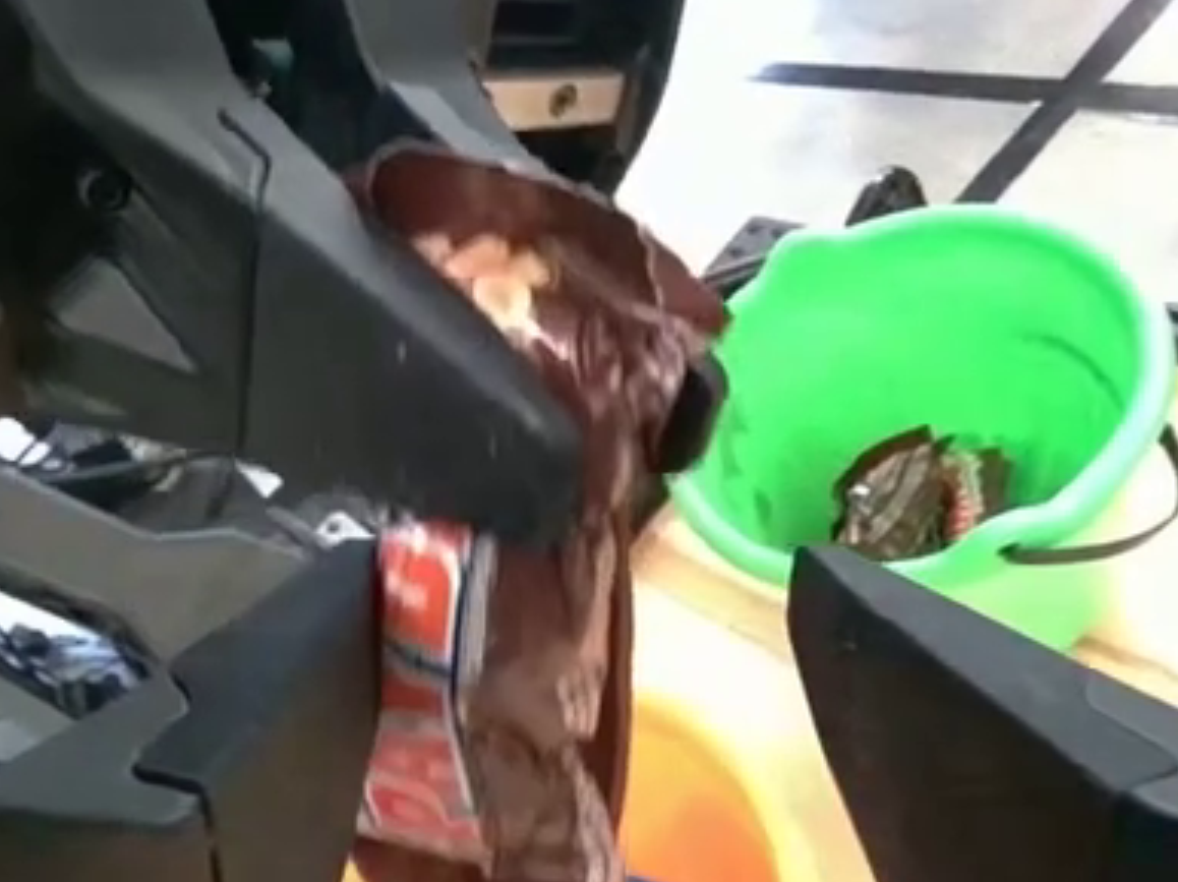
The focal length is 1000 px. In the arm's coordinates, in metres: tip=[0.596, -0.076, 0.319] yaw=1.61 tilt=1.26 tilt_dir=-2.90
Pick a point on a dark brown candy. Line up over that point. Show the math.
Dark brown candy: pixel (544, 657)
Spot straight below the gripper: (618, 598)
Offset right in the picture: about -0.003 m
Offset up in the picture: about -0.015 m
Picture right, in the arm's axes = (cos(yaw), sin(yaw)) = (cos(1.61), sin(1.61)) = (-0.039, 0.999)
Picture up, in the arm's axes = (-sin(yaw), cos(yaw)) = (-0.999, -0.039)
Move = offset right * picture right + offset up * picture up = -0.003 * (-0.039, 0.999) + (-0.015) * (-0.999, -0.039) = (0.015, -0.002) m
Goal = tip + move = (0.596, -0.076) + (0.015, -0.002) = (0.611, -0.078) m
Distance to move = sqrt(0.015^2 + (-0.002)^2) = 0.015 m
Already lined up (within 0.02 m)? 0.015 < 0.02, so yes
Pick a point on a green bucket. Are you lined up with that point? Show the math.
Green bucket: pixel (941, 389)
Spot straight below the gripper: (618, 598)
Offset right in the picture: about 0.045 m
Offset up in the picture: about 0.257 m
Picture right, in the arm's axes = (cos(yaw), sin(yaw)) = (cos(1.61), sin(1.61)) = (-0.039, 0.999)
Picture up, in the arm's axes = (-sin(yaw), cos(yaw)) = (-0.999, -0.039)
Move = offset right * picture right + offset up * picture up = 0.045 * (-0.039, 0.999) + 0.257 * (-0.999, -0.039) = (-0.258, 0.035) m
Goal = tip + move = (0.596, -0.076) + (-0.258, 0.035) = (0.338, -0.041) m
Distance to move = sqrt((-0.258)^2 + 0.035^2) = 0.260 m
Lined up (within 0.02 m)? 0.260 >= 0.02, so no
